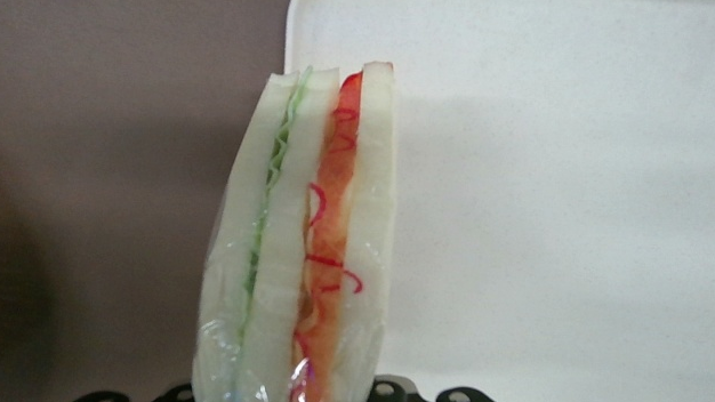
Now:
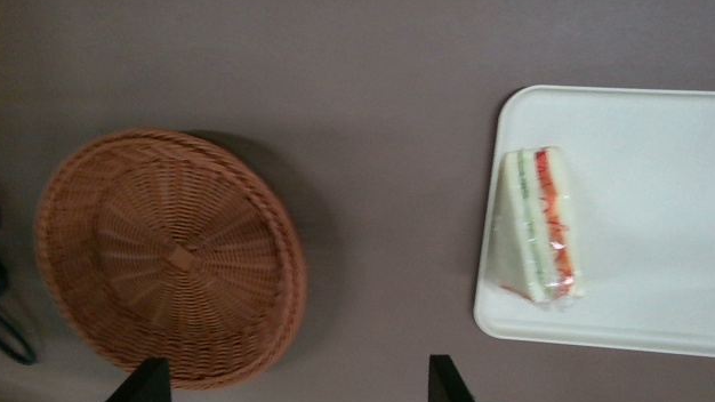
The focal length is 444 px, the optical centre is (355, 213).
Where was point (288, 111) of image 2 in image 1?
out of view
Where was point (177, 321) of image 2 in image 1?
out of view
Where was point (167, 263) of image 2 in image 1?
out of view
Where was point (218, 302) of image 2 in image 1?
out of view
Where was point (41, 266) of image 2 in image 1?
out of view
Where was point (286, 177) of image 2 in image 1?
out of view
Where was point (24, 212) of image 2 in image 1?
out of view
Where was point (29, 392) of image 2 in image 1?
out of view
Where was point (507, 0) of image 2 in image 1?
out of view
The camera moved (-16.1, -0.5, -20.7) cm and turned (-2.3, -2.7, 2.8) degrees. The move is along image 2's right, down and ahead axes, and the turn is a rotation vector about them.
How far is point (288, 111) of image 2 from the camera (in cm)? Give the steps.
In image 1: out of view, so can't triangulate
Estimated depth ≈ 44.0 cm
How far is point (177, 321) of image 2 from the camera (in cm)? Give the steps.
In image 1: out of view, so can't triangulate
Estimated depth ≈ 52.1 cm
